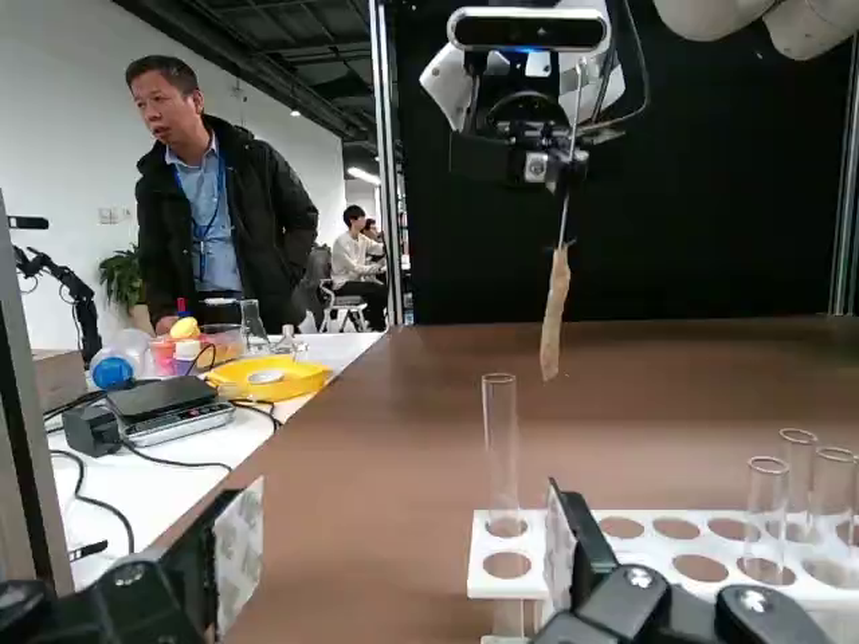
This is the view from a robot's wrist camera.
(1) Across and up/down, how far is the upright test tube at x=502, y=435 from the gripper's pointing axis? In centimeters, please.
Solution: 4.5 centimeters right and 2.4 centimeters down
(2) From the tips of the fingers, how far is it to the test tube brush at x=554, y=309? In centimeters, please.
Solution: 35.5 centimeters
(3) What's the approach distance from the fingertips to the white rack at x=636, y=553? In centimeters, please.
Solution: 9.1 centimeters
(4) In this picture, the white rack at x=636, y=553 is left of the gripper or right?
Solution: right
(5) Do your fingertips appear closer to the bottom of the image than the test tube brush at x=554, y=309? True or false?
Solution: true
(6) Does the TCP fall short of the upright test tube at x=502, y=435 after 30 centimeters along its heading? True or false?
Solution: false
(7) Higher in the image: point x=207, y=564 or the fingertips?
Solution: the fingertips
